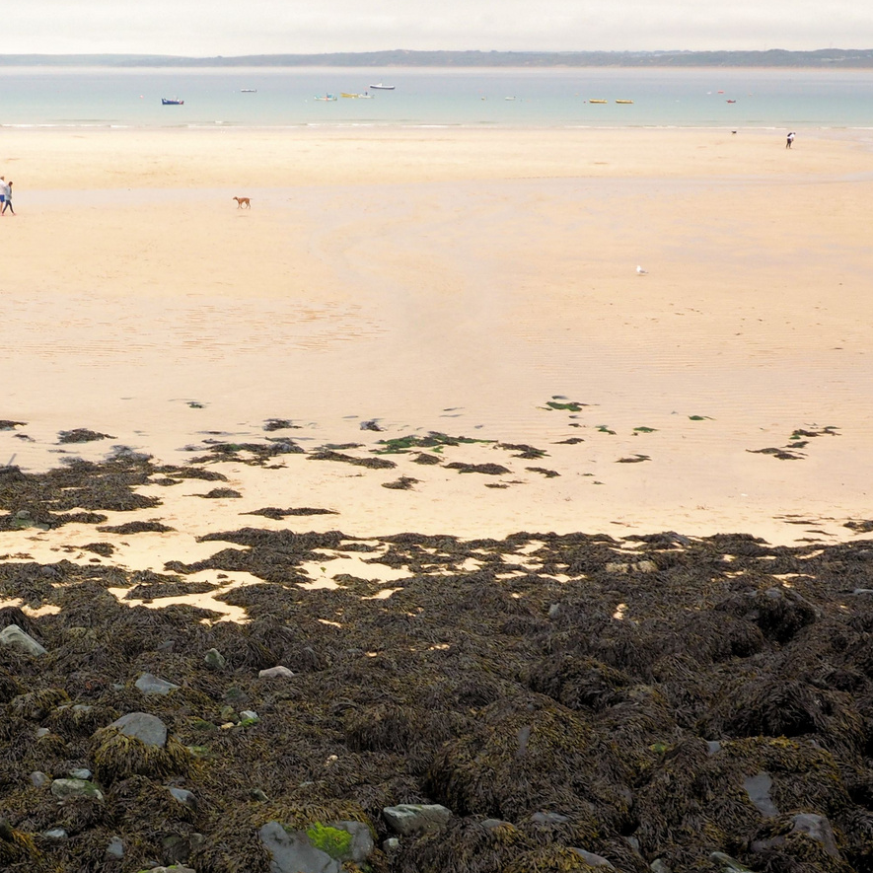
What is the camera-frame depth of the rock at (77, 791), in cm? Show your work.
Edge pixels: (50, 788), (102, 791)
Physical size parallel to the image plane ≈ 26.8 cm
Size in pixels = sqrt((102 - 50)^2 + (791 - 788)^2) = 52 px
Focal length ≈ 1170 px
Distance from the camera = focal length * physical size / size in pixels = 1170 * 26.8 / 52 = 603.0 cm
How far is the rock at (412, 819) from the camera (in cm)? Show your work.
Edge pixels: (382, 817), (451, 817)
Physical size parallel to the image plane ≈ 34.2 cm
Size in pixels = 451 - 382 = 69 px
Distance from the camera = focal length * physical size / size in pixels = 1170 * 34.2 / 69 = 579.9 cm
